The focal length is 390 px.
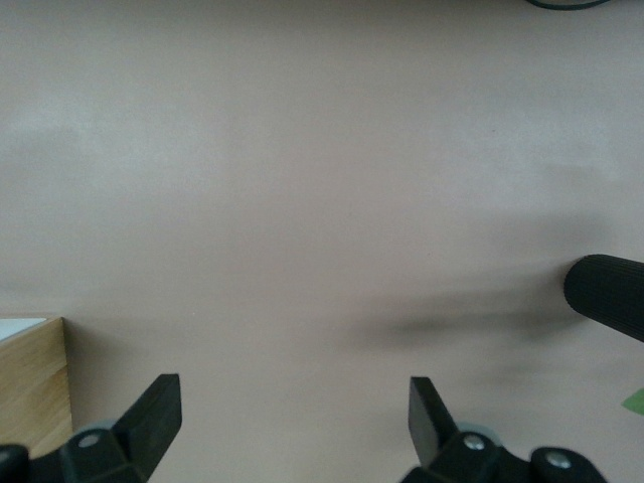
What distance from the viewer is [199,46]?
20.84 inches

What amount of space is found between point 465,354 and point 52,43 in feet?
2.416

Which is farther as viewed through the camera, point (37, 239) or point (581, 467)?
point (37, 239)

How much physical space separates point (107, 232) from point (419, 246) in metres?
0.453

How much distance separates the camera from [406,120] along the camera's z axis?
54.9 cm

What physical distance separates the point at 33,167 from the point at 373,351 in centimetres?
55.8

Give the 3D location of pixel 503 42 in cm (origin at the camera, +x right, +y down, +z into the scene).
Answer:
(25.0, -28.0, 53.8)

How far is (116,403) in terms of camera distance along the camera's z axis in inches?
23.25

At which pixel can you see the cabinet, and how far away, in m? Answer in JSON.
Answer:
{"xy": [30, 388], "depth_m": 0.507}

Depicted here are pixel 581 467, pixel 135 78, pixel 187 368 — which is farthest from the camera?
pixel 187 368

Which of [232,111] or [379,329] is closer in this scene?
[232,111]

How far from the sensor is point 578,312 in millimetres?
573

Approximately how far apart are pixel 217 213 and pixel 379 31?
34.0 cm

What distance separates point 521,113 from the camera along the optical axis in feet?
1.808

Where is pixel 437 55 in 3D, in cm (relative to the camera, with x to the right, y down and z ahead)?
(15.7, -26.1, 53.9)

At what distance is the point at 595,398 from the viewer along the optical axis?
608mm

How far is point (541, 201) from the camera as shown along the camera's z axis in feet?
1.863

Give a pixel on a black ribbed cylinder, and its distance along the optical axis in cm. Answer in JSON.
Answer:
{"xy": [608, 298], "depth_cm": 49.2}

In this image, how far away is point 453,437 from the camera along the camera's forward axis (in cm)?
11.3

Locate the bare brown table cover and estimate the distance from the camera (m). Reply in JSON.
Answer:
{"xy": [302, 181], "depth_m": 0.556}
